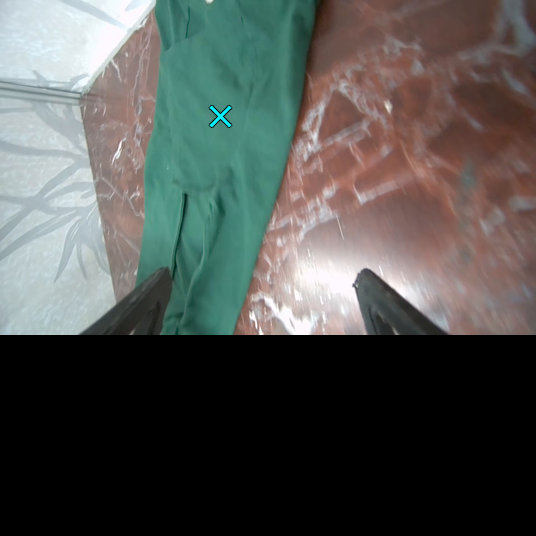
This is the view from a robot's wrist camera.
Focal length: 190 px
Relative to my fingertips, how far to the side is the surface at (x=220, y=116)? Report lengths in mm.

50 millimeters left.

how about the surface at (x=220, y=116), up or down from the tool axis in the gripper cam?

In the picture, up.

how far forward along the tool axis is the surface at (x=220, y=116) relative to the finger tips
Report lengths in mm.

About 188 millimeters.

